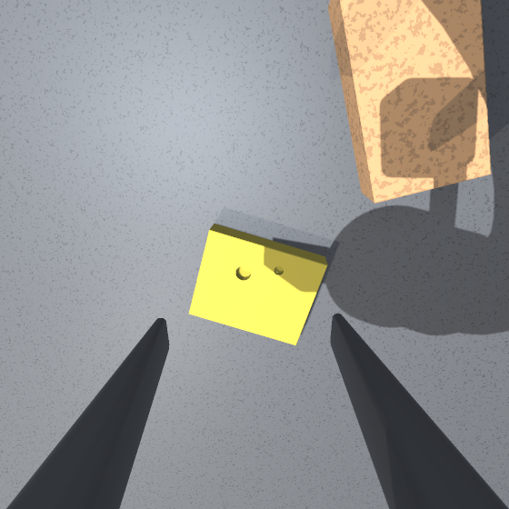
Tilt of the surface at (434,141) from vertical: 90°
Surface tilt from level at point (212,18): 0°
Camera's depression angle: 69°
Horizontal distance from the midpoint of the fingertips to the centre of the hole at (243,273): 1 in
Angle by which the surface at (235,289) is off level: 0°
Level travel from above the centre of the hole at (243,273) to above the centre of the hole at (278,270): 1 in
